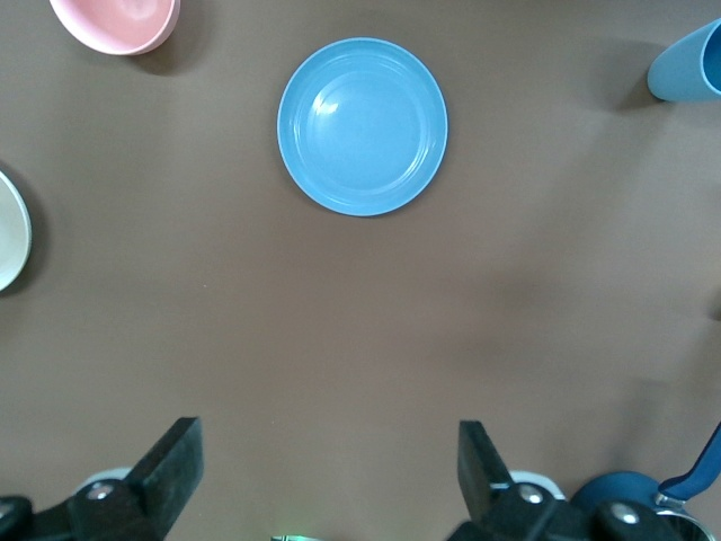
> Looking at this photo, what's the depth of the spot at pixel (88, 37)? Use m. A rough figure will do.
Depth: 0.47 metres.
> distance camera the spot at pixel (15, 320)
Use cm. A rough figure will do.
The camera is 60 centimetres from the spot at pixel (15, 320).
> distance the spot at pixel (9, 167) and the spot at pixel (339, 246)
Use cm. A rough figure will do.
About 43 centimetres apart.
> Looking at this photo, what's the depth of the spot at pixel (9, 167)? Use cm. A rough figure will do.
About 55 centimetres from the camera.
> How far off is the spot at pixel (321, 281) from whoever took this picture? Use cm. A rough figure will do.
I'd say 58 centimetres.
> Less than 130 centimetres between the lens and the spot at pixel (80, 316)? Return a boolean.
True
